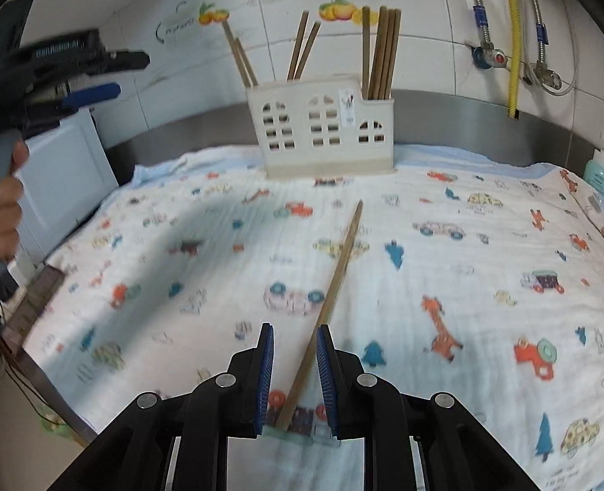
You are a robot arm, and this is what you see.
Can you see a single chopstick? yes
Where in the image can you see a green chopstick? not in frame
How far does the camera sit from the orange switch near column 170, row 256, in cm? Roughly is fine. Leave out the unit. not in frame
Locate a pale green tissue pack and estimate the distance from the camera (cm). not visible
